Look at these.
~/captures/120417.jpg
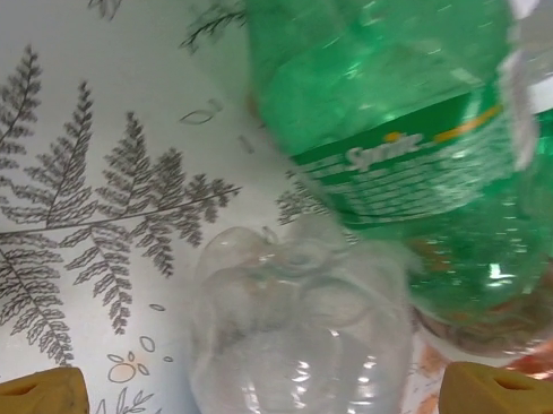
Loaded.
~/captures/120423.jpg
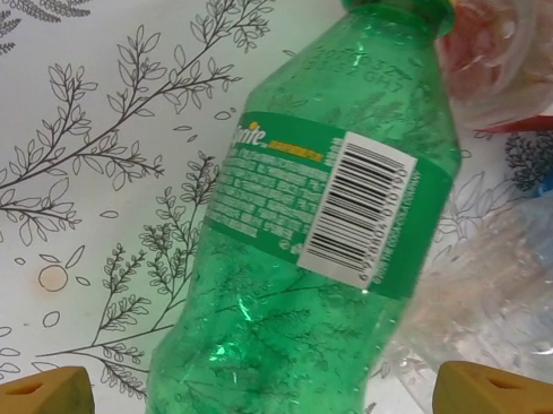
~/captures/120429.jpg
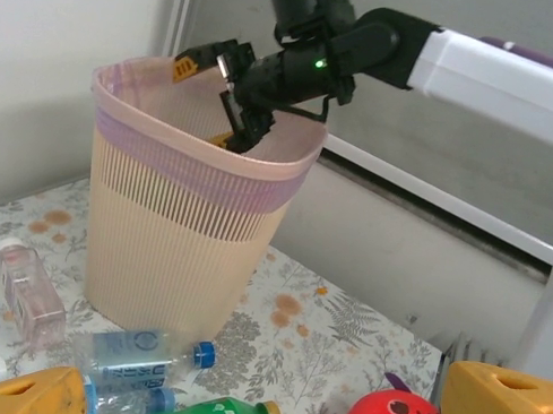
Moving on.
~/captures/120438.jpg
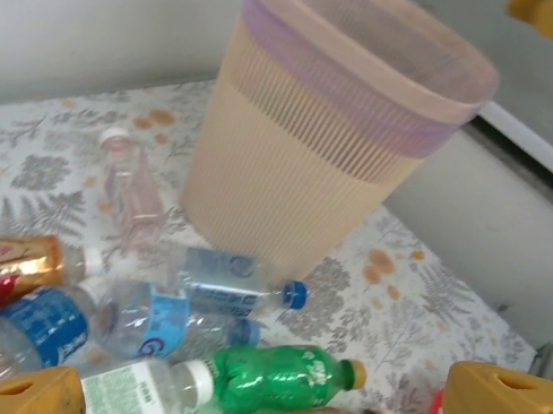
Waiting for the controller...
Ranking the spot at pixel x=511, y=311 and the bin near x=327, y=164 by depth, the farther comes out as the spot at pixel x=511, y=311.
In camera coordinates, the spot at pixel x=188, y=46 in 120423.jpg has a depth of 14.8 cm.
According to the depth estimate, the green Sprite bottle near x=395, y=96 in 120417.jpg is 8.9 cm from the camera.
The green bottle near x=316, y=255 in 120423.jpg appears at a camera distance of 9.7 cm.
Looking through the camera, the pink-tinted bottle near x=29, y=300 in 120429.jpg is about 47.5 cm away.
